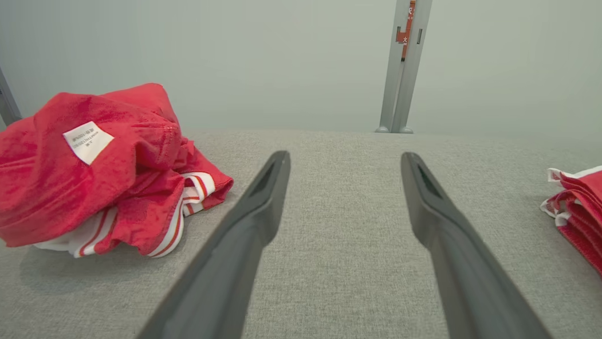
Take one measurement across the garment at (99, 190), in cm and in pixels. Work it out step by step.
Real size ≈ 12.6 cm
Edge pixels: (39, 110), (147, 254)
Size in pixels = √((147 - 39)² + (254 - 110)²) = 180 px
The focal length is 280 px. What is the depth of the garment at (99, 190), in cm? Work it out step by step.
Distance from the camera = focal length × real size / size in pixels = 280 × 12.6 / 180 = 19.6 cm
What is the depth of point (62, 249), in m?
0.227
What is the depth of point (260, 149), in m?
0.382
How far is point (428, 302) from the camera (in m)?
0.206
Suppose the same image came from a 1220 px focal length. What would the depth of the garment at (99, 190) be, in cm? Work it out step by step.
Distance from the camera = focal length × real size / size in pixels = 1220 × 12.6 / 180 = 85.4 cm
